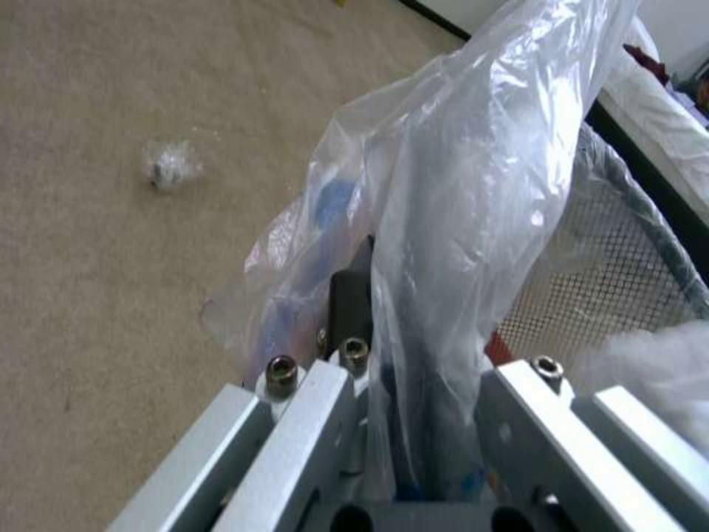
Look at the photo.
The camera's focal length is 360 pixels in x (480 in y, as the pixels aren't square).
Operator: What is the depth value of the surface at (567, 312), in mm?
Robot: 198 mm.
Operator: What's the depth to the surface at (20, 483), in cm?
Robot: 39.0 cm.
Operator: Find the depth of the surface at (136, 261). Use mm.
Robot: 579 mm.
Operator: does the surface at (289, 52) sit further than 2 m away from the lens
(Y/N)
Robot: N.
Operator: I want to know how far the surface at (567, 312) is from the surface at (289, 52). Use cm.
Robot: 118.7 cm.
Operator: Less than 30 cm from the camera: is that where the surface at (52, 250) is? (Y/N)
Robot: N.
